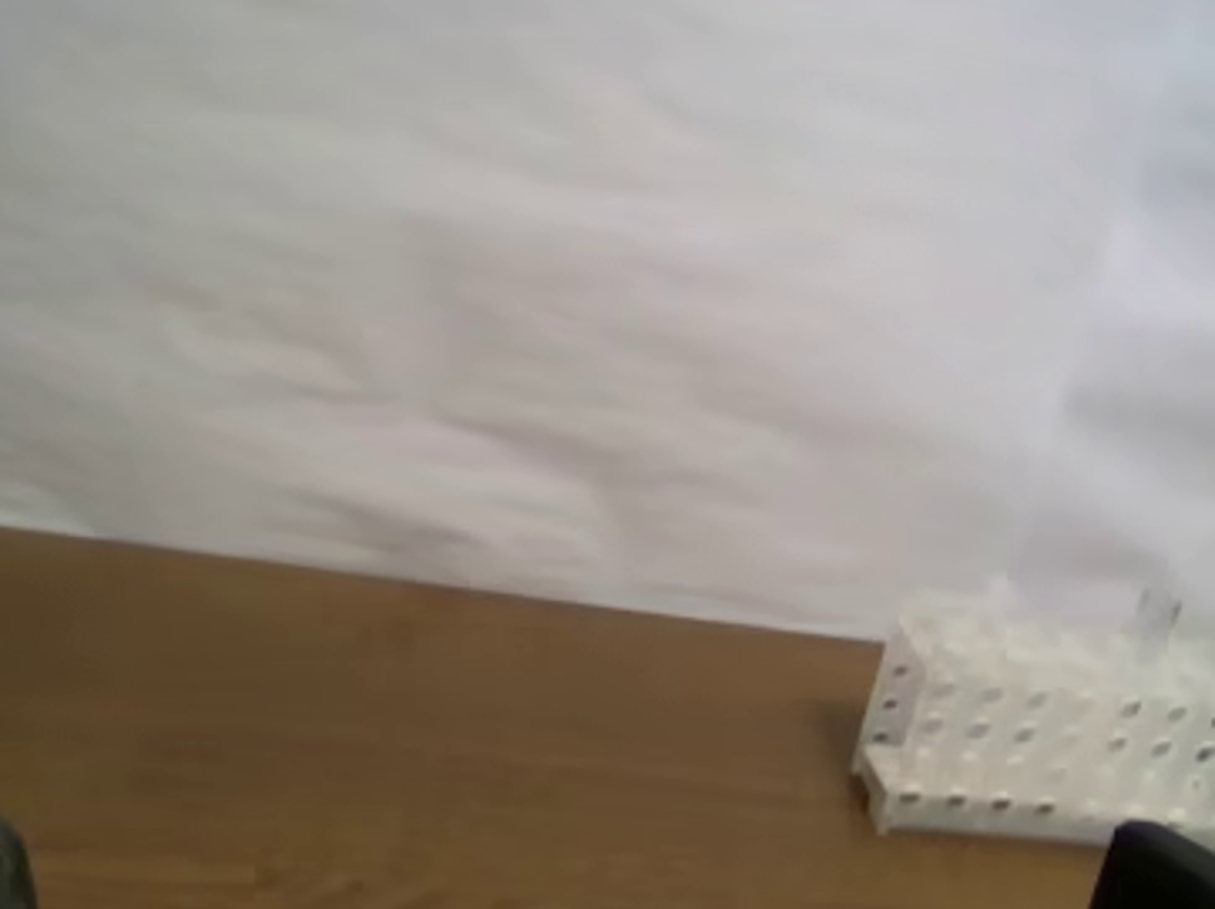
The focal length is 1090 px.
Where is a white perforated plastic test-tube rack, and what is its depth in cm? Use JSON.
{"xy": [1052, 732], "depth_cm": 49.5}
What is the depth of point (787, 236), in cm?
58.5
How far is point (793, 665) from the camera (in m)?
0.637
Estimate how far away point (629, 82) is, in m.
0.554
